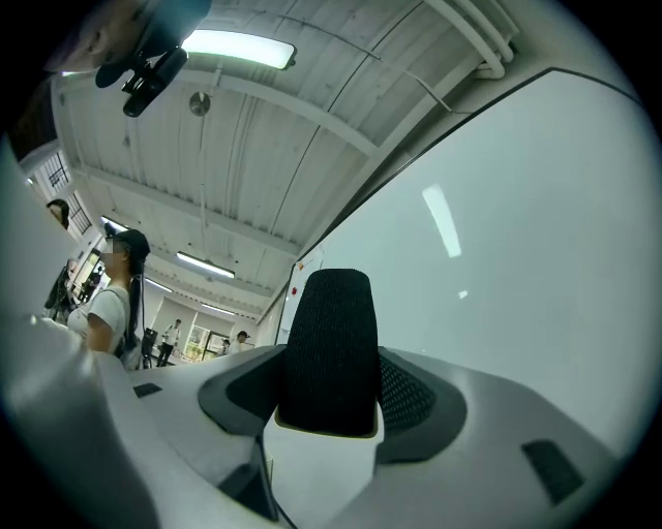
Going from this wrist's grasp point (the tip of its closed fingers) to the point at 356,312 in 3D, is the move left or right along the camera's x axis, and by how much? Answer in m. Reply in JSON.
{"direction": "right", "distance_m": 0.024}

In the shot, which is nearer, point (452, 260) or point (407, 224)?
point (452, 260)

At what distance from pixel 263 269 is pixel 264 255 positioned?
0.488m

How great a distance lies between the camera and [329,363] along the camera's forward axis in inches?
3.56

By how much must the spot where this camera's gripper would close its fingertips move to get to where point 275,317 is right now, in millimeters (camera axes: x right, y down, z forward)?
(-1425, 1219, 3647)

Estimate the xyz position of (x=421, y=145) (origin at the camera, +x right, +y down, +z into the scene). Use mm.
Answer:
(705, -969, 948)

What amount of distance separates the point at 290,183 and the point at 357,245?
5.184 ft

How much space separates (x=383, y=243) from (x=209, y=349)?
6.807 metres

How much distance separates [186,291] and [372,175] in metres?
6.340

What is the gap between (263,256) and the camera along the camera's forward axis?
8.942ft

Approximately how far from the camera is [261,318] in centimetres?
534.8

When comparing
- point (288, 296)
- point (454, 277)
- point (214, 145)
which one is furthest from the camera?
point (214, 145)

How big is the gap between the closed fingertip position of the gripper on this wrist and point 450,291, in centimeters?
17.2

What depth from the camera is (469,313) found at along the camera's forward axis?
0.468 ft

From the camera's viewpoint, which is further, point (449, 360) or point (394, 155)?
point (394, 155)

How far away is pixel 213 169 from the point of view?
140.2cm

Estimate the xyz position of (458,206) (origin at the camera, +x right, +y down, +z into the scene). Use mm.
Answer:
(200, -98, 198)

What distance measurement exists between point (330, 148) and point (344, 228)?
4.169ft

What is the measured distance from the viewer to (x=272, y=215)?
6.474 ft

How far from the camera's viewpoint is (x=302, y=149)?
4.181ft

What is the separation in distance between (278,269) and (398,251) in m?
3.003

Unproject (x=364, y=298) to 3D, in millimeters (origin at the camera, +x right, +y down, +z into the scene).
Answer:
(24, 22, 113)

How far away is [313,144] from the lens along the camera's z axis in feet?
4.036

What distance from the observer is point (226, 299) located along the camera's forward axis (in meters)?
4.837

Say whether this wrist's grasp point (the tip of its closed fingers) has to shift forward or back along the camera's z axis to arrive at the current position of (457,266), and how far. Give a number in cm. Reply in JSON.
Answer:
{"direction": "forward", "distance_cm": 6.8}

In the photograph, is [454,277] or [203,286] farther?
[203,286]

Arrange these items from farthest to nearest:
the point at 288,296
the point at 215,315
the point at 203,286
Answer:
1. the point at 215,315
2. the point at 203,286
3. the point at 288,296
